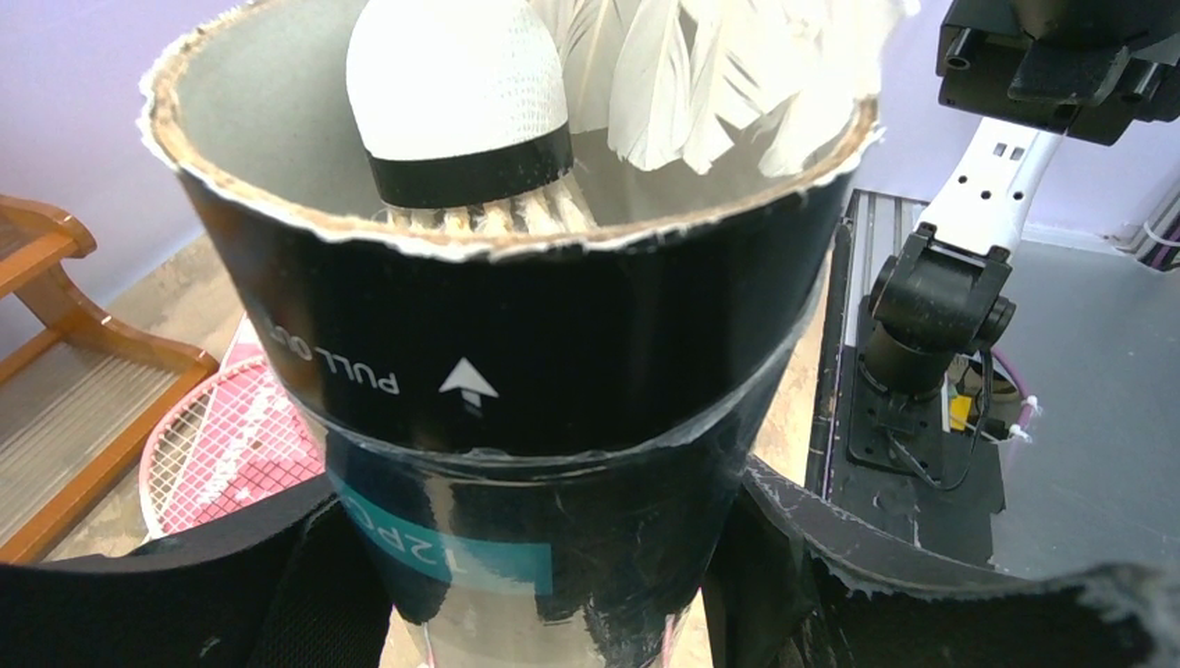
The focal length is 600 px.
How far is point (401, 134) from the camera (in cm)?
7.7
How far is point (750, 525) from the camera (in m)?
0.107
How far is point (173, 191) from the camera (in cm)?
67.0
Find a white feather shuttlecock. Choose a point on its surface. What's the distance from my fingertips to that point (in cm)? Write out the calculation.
Where the fingertips would meet: pixel (567, 441), depth ~ 14.8 cm
White feather shuttlecock: pixel (452, 68), depth ~ 7.6 cm
Forward = object depth - fingertip depth = 7.6 - 14.8 = -7.2 cm
Right of the fingertips ~ -1.1 cm
Down from the fingertips ~ -5.9 cm
Total distance = sqrt(forward**2 + right**2 + down**2) = sqrt((-7.2)**2 + (-1.1)**2 + (-5.9)**2) = 9.4 cm
